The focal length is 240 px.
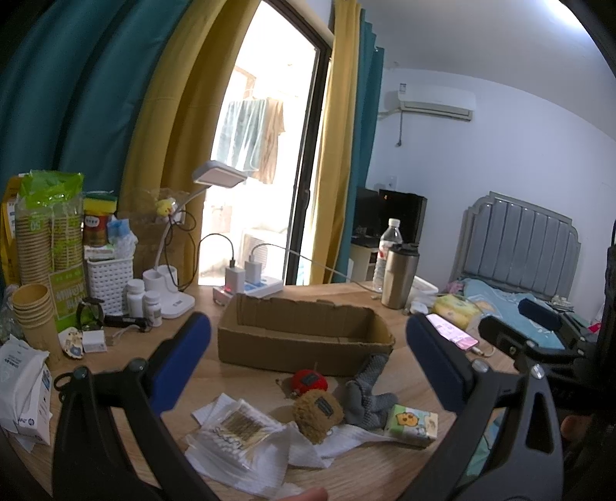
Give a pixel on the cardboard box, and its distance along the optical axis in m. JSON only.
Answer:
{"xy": [304, 333], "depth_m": 0.431}

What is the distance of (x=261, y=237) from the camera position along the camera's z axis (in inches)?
78.39

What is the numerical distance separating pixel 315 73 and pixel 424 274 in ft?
6.65

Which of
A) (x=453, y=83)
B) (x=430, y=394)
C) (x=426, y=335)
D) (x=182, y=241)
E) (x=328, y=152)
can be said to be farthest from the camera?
(x=453, y=83)

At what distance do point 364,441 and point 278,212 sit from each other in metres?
1.81

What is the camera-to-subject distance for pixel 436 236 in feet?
6.78

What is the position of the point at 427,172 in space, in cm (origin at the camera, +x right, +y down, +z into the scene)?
(120.3, -75.7, 204.5)

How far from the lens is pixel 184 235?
50.1 centimetres

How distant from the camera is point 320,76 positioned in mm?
1269

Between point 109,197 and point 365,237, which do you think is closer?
point 109,197

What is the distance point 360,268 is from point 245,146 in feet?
4.13

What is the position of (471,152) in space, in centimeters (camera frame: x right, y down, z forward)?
(164.0, -95.2, 177.2)

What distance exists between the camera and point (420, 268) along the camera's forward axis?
2171 millimetres

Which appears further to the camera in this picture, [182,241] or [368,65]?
[368,65]

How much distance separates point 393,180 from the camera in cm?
217.0

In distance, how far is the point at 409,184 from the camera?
2144mm

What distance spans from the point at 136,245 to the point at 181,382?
462 mm

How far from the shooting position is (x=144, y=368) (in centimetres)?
6.1
